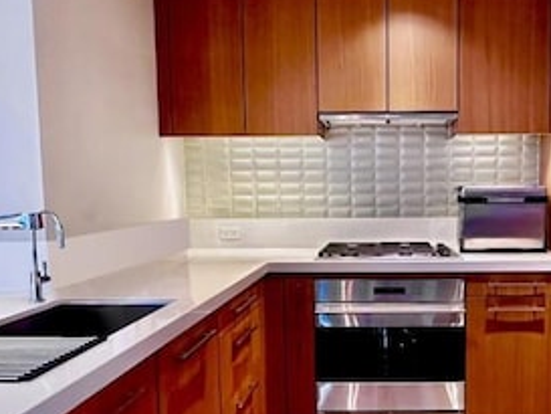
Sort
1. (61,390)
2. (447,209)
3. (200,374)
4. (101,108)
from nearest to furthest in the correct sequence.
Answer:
(61,390)
(200,374)
(101,108)
(447,209)

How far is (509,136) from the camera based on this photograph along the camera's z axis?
111 inches

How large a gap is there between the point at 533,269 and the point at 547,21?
1268mm

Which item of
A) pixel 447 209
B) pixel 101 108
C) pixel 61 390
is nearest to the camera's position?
pixel 61 390

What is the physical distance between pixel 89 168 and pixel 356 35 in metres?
1.42

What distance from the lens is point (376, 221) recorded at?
3021 mm

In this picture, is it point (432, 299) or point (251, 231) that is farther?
point (251, 231)

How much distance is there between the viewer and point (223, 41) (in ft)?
9.49

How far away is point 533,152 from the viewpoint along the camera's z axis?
2845 mm

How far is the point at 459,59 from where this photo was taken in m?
2.65

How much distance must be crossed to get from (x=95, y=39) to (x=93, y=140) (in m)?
0.41

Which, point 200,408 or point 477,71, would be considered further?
point 477,71

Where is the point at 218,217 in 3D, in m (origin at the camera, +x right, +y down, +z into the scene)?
(-0.29, 0.06, 3.21)

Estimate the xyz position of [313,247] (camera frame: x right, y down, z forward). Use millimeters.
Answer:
(242, 232, 3039)

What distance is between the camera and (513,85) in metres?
2.60

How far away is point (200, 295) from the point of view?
177cm

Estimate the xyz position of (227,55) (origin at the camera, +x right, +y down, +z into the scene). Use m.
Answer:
(-0.21, -0.77, 2.90)

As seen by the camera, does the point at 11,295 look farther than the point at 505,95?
No

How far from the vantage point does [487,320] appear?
237 cm

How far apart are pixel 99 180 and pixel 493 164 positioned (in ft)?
6.59

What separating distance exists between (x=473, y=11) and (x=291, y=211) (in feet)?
4.76

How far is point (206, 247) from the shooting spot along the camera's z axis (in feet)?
10.5

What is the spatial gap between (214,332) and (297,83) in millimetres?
1490
